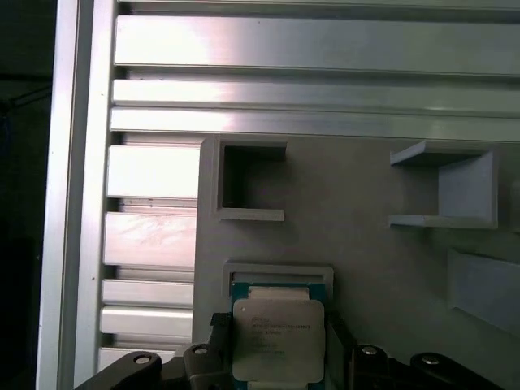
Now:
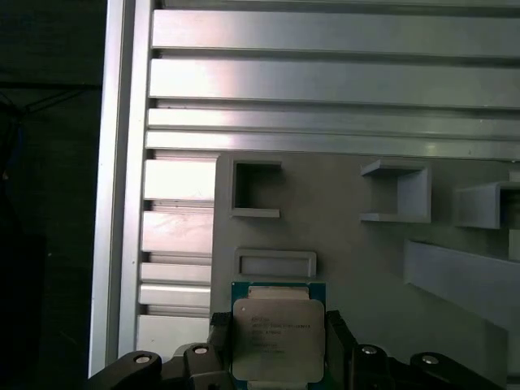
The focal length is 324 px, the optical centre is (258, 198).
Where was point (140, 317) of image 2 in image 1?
[101, 350]
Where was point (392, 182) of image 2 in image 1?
[432, 174]
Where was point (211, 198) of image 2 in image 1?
[195, 195]
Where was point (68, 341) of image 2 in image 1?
hidden
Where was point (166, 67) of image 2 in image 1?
[138, 25]
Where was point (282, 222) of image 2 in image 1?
[287, 227]
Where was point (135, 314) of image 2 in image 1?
[95, 345]
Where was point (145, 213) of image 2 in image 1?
[108, 214]
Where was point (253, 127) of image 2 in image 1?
[249, 104]
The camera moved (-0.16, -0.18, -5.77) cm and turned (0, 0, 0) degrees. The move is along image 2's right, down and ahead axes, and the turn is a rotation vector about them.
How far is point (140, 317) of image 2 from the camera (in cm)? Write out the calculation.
In image 1: (101, 350)
Lens distortion: small
With the camera's turn undone = (101, 350) rotated by (0, 0, 0) degrees = (101, 350)
Disparity in x = 101 - 140 = -39 px
Pixels from centre = 101 - 258 = -157 px
Depth = (focal length * move right - pixels from centre * move ahead) / disparity = (324 * (-0.16) - (-157) * (-5.77)) / (-39) = (-51.84 - 905.89) / (-39) = -957.73 / (-39) = 24.6 cm
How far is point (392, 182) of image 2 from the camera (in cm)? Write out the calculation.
In image 1: (432, 174)
Lens distortion: small
With the camera's turn undone = (432, 174) rotated by (0, 0, 0) degrees = (432, 174)
Disparity in x = 432 - 392 = 40 px
Pixels from centre = 432 - 258 = 174 px
Depth = (focal length * move right - pixels from centre * move ahead) / disparity = (324 * (-0.16) - 174 * (-5.77)) / 40 = (-51.84 - (-1003.98)) / 40 = 952.14 / 40 = 23.8 cm
